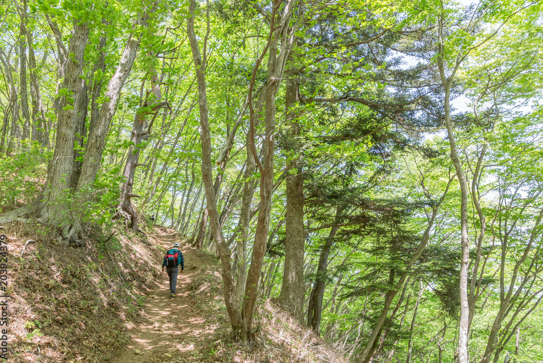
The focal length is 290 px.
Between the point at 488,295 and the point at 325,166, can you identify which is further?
the point at 488,295

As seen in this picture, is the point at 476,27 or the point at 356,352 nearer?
the point at 476,27

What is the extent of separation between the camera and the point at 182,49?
13359 mm

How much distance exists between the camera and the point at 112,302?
601 centimetres

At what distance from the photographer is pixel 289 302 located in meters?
8.67

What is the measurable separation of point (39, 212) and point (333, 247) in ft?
34.9

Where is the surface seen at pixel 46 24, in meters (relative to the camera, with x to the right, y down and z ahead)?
(-8.05, -5.62, 10.27)

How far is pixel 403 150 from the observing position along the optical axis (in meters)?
9.96

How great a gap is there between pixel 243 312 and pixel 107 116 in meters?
5.10

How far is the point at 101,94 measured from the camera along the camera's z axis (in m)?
6.56

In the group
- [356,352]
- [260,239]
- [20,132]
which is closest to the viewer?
[260,239]

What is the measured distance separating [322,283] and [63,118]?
10.3 m

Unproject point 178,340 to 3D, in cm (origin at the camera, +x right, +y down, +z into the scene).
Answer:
(-192, 327, 591)

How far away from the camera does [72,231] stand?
595 centimetres

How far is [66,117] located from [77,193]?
6.66 ft

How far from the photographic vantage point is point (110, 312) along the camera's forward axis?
18.8 feet

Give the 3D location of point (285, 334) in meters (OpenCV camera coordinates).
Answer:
(0.33, 3.56, 6.71)

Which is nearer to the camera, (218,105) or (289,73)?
(289,73)

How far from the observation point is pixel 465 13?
891 centimetres

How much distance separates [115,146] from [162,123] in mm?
8063

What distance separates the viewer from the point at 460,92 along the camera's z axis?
967cm

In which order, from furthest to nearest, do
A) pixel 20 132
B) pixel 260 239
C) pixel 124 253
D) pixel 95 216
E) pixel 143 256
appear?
pixel 20 132, pixel 143 256, pixel 124 253, pixel 95 216, pixel 260 239

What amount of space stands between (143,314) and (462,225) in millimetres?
8928
